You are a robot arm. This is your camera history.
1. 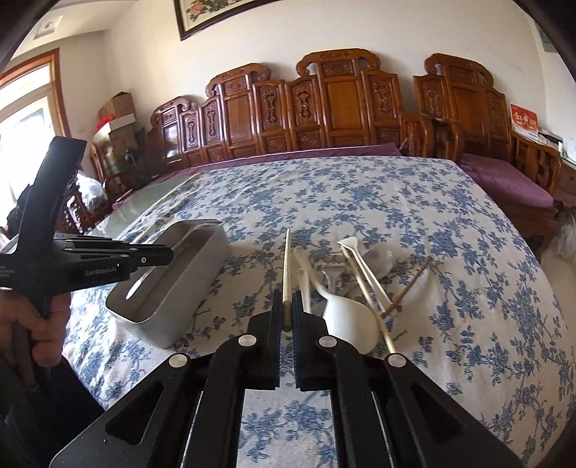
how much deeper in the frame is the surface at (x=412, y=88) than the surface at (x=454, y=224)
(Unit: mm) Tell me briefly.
Depth difference is 638 millimetres.

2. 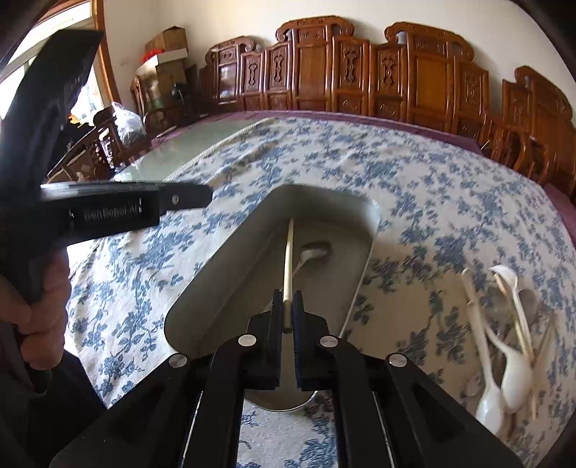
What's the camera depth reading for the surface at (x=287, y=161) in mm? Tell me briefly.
Roughly 421 millimetres from the viewpoint.

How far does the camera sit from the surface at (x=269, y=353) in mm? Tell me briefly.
It's about 75 millimetres away.

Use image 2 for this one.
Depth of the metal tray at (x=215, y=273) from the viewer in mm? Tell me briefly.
Looks like 189 millimetres.

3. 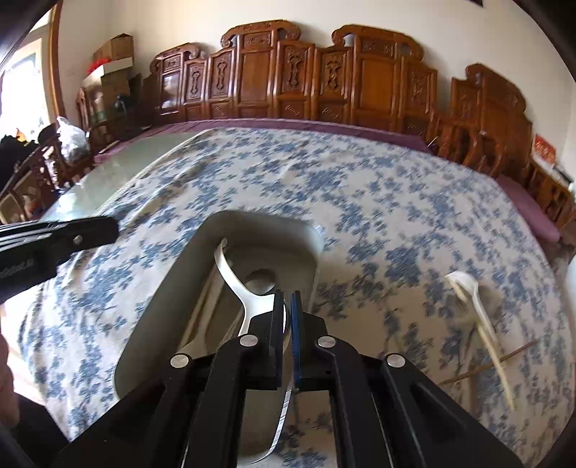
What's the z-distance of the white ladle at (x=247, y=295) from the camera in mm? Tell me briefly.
Around 159 millimetres.

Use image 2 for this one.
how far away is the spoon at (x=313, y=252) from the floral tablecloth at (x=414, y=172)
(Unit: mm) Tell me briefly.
279 millimetres

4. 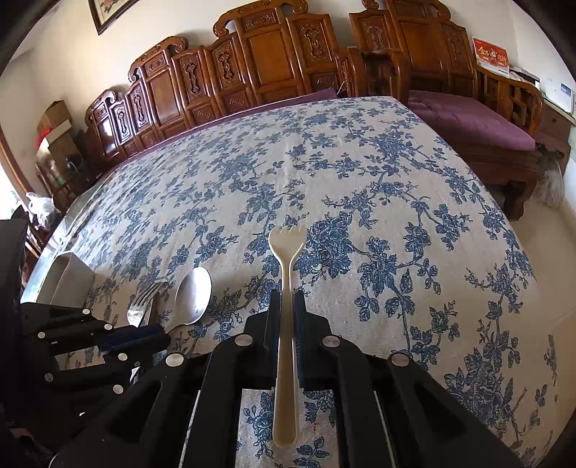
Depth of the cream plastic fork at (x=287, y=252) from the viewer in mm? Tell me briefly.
Close to 134 millimetres.

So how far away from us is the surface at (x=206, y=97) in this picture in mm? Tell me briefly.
It's 1010 millimetres away.

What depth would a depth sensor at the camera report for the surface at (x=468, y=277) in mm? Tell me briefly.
126 millimetres, roughly.

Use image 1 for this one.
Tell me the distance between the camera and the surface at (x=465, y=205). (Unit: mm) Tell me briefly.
Approximately 340 millimetres.

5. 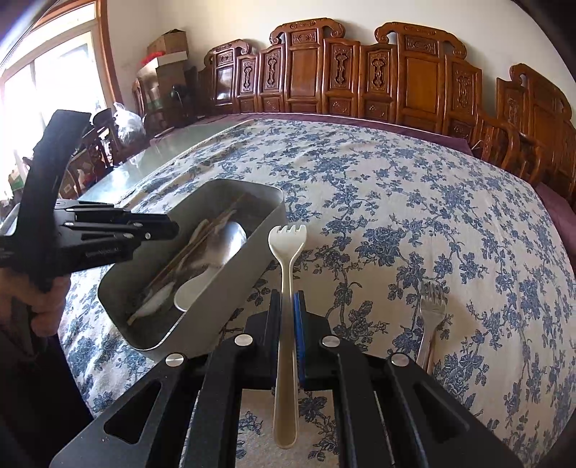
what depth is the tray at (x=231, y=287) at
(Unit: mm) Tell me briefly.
It's about 179 millimetres away.

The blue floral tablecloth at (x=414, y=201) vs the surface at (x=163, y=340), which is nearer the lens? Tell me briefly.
That would be the surface at (x=163, y=340).

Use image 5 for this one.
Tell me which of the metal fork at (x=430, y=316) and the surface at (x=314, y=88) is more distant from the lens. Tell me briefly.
The more distant is the surface at (x=314, y=88).

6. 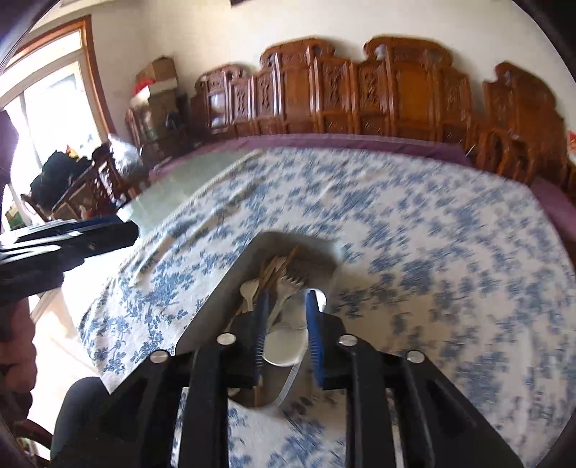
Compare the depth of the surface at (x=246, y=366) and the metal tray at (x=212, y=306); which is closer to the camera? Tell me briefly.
The surface at (x=246, y=366) is the nearer one.

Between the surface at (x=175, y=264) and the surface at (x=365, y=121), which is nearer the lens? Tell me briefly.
The surface at (x=175, y=264) is the nearer one.

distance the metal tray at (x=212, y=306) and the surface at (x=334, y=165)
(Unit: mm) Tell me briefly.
Looks like 483 millimetres.

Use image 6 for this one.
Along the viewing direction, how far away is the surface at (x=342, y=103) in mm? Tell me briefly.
Roughly 1085 millimetres from the viewpoint.

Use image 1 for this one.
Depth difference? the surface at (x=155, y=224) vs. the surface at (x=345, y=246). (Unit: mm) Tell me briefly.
By about 225 millimetres.

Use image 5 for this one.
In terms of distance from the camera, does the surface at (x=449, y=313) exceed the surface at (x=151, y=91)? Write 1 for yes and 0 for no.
0

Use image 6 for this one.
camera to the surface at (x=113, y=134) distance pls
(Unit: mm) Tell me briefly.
Depth: 1395 millimetres.

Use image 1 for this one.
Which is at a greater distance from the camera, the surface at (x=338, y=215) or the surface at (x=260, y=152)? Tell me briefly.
The surface at (x=260, y=152) is farther.

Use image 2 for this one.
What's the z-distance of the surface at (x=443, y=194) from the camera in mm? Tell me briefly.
298 millimetres.

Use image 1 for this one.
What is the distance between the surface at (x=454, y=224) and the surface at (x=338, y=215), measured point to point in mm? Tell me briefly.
215 millimetres

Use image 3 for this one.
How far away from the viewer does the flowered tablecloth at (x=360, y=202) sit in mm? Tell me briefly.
330 millimetres, roughly.

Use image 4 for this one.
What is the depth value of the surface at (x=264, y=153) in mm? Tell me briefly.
Depth: 326 millimetres.

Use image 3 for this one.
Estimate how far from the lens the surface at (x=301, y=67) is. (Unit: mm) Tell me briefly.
963 millimetres.

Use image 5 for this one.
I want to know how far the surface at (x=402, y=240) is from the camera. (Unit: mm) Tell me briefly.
Around 236 millimetres.

